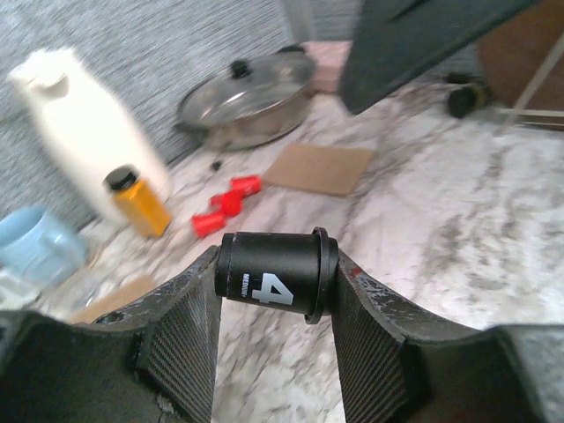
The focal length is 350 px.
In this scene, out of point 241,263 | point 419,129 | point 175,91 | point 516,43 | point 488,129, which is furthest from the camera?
point 175,91

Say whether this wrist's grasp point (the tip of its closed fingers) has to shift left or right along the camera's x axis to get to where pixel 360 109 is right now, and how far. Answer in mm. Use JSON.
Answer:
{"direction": "right", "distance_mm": 39}

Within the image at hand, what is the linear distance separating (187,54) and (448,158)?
0.534m

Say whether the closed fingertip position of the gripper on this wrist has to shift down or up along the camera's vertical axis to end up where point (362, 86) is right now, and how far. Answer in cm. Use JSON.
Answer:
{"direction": "up", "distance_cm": 6.8}

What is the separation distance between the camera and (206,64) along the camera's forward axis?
72.5cm

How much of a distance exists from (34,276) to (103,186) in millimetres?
150

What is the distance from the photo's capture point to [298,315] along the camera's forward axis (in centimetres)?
35.3

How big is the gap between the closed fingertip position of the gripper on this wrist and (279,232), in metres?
0.300

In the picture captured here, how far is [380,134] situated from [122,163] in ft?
1.295

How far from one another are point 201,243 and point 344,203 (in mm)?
201

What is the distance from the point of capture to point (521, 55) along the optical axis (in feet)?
1.338

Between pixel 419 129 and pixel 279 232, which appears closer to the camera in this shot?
pixel 279 232

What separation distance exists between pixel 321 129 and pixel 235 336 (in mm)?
393

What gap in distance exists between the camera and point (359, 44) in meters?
0.133

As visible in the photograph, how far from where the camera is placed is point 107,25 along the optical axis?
0.577 metres

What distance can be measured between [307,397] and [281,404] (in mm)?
23

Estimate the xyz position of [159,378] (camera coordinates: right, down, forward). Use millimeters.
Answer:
(-24, 32, 66)

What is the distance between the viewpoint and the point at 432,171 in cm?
45.3

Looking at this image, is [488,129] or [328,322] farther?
[488,129]

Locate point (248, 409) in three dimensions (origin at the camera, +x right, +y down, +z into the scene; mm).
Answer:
(-29, 171, 299)

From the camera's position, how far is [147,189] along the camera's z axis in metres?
0.480

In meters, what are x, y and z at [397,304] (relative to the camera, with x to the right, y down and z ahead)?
(0.029, 0.023, 0.085)

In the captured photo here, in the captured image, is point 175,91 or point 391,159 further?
point 175,91

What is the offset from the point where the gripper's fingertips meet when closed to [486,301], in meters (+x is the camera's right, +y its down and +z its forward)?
(0.191, 0.063, 0.160)

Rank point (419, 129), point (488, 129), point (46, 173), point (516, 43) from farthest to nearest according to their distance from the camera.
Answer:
point (46, 173) → point (419, 129) → point (488, 129) → point (516, 43)

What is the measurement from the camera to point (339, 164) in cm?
50.8

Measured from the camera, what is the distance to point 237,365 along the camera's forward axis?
331 millimetres
